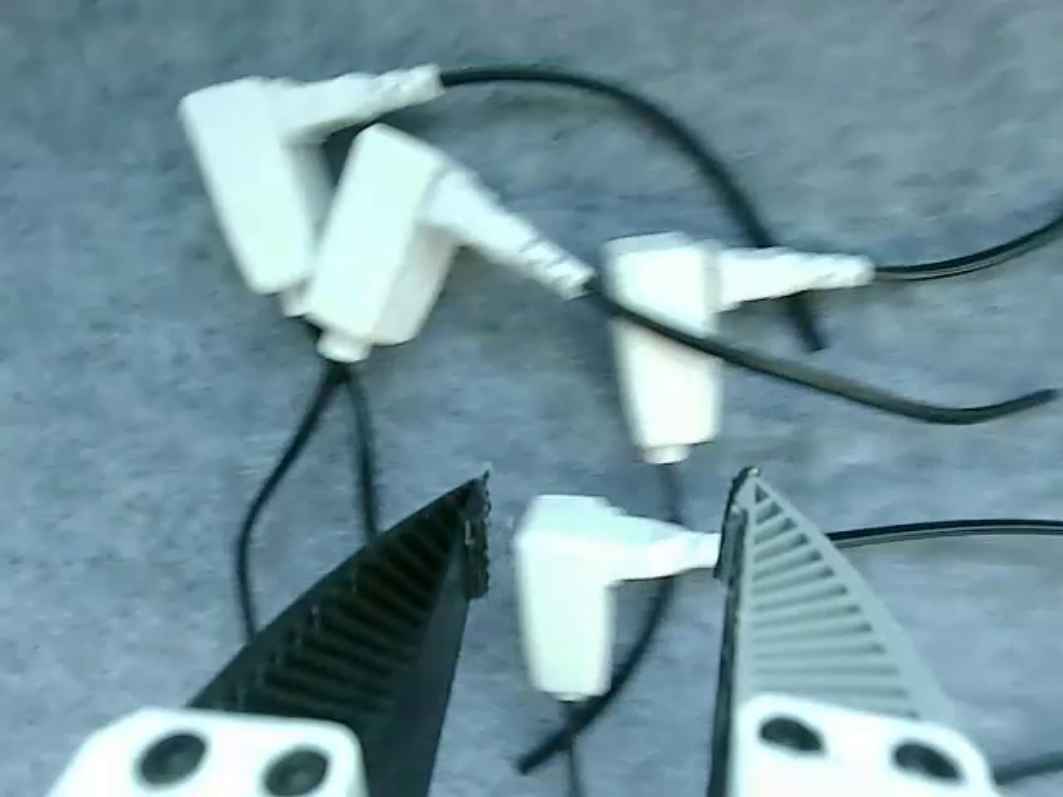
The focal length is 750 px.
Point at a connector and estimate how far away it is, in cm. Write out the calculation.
Position in the image: (573, 588)
Edges: (566, 701), (626, 514)
Size in pixels = √((626 - 566)² + (701 - 514)²) = 196 px
Real size ≈ 5.6 cm
Distance from the camera = focal length × real size / size in pixels = 750 × 5.6 / 196 = 21.4 cm
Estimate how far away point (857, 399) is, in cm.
19.3
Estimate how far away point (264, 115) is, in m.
0.176
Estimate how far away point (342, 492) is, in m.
0.230
